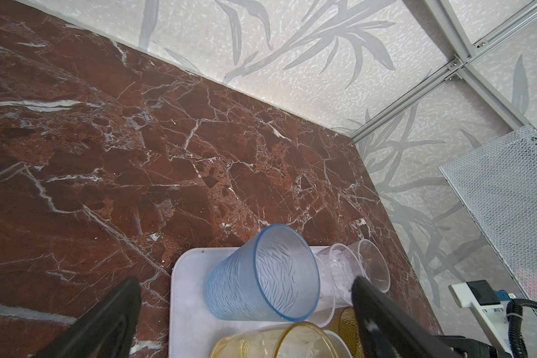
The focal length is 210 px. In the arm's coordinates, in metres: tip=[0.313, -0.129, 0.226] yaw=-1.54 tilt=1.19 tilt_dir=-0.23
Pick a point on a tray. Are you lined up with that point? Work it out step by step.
Tray: pixel (196, 330)
Where the gripper would land if it went straight down: (143, 322)
Error right in the image ≈ 0.064 m
Error up in the image ≈ -0.007 m
Image right, in the arm's axes = (cos(yaw), sin(yaw)) = (cos(-1.54), sin(-1.54)) = (0.031, -1.000)
Image up, in the arm's axes = (-sin(yaw), cos(yaw)) = (1.000, 0.031)
Move = error right * image right + error up * image up = 0.064 * (0.031, -1.000) + (-0.007) * (1.000, 0.031) = (-0.005, -0.064) m
New position = tip + move = (0.313, -0.129) + (-0.005, -0.064) = (0.308, -0.193) m
Distance to move = sqrt((-0.005)^2 + (-0.064)^2) = 0.064 m
Lined up (within 0.02 m)? 0.064 >= 0.02, so no
